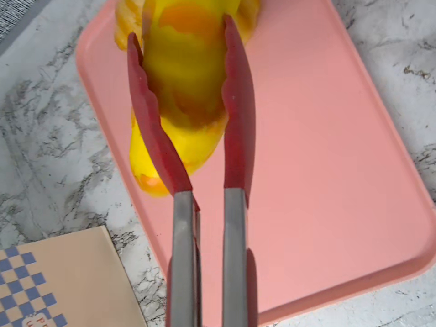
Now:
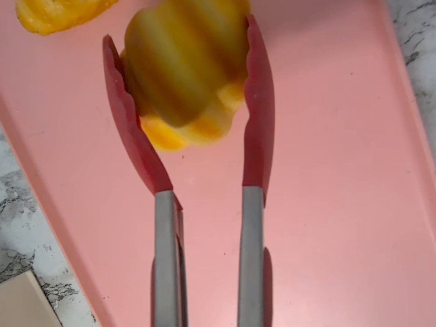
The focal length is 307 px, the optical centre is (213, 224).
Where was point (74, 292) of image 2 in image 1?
[135, 237]
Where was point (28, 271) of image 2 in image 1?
[102, 226]
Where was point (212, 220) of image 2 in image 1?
hidden
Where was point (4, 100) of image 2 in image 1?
[98, 100]
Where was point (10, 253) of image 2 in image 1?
[90, 216]
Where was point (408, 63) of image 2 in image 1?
[348, 27]
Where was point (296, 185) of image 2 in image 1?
[289, 117]
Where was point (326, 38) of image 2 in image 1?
[298, 20]
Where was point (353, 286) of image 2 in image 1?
[335, 183]
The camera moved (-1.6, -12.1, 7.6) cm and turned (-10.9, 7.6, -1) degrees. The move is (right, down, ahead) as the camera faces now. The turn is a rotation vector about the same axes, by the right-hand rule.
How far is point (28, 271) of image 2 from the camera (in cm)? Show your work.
Match in image 1: (102, 226)
Lens distortion: small
With the camera's turn undone = (102, 226) rotated by (10.9, -7.6, 1) degrees = (51, 163)
Shift in y = 163 − 271 = -108 px
Pixels from centre = 163 − 224 = -61 px
Depth = (focal length × move down − pixels from centre × move ahead) / shift = (307 × (-12.1) − (-61) × 7.6) / (-108) = (-3714.7 − (-463.6)) / (-108) = -3251.1 / (-108) = 30.1 cm
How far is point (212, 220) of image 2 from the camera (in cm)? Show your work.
Match in image 1: hidden, so can't triangulate
Depth ≈ 21.8 cm
